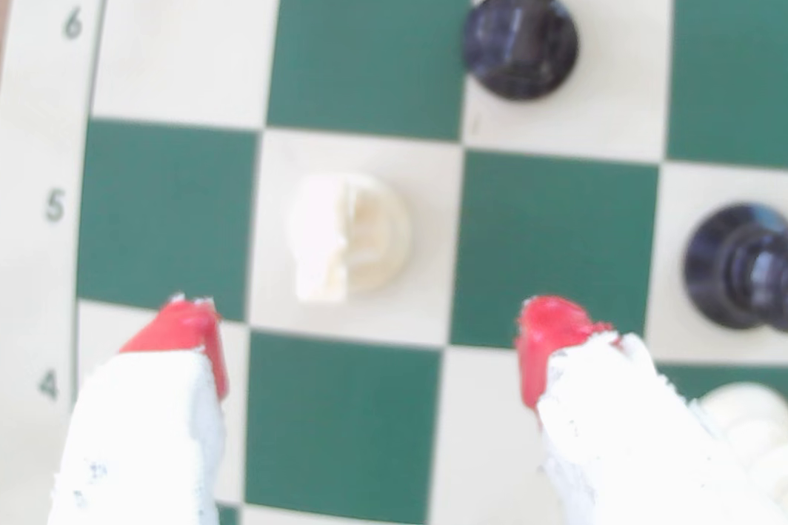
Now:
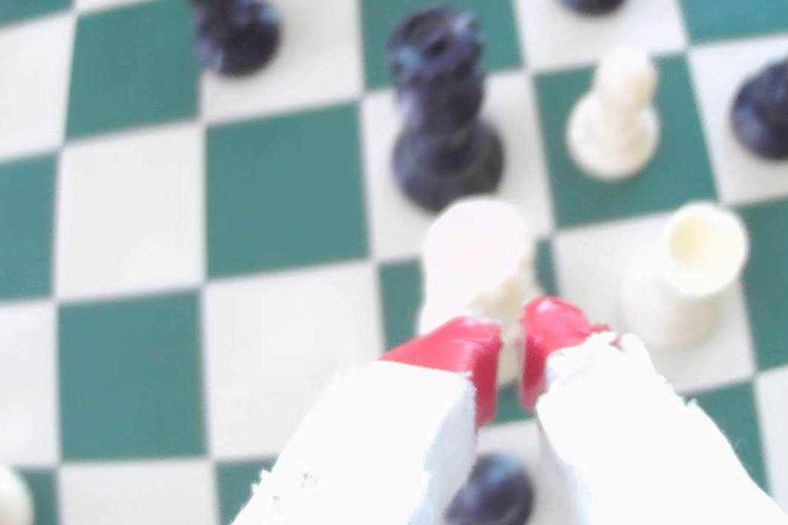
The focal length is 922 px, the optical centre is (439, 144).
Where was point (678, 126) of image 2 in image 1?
out of view
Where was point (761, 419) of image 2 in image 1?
out of view
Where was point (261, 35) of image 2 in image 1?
[554, 63]
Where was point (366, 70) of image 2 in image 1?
[662, 128]
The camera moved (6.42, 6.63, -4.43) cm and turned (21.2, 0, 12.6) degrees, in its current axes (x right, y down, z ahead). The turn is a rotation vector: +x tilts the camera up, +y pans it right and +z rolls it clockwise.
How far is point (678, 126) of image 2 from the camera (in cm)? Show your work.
In image 1: out of view, so can't triangulate
Depth by eye ~ 19.5 cm
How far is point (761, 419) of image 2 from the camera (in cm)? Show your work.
In image 1: out of view, so can't triangulate
Depth by eye ~ 16.6 cm
